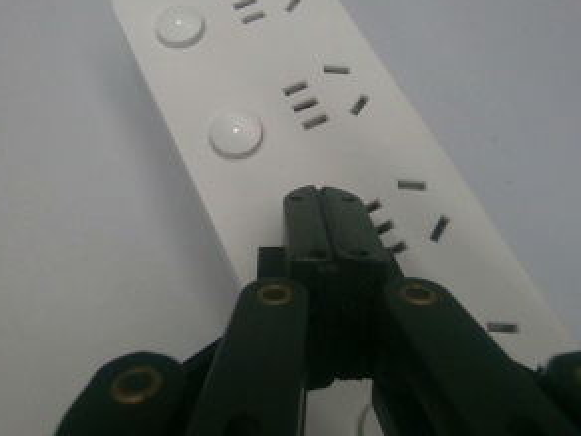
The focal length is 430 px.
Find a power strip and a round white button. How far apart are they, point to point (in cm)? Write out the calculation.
Power strip: at (289, 114), depth: about 12.3 cm
Round white button: at (182, 20), depth: about 13.1 cm
Offset in the image plane: about 4.4 cm
Depth offset = 13.1 - 12.3 = 0.8 cm
Distance = sqrt(offset in the image plane^2 + depth offset^2) = sqrt(4.4^2 + 0.8^2) = 4.5 cm
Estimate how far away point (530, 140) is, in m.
0.158
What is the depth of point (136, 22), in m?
0.133
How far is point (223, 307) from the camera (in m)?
0.136
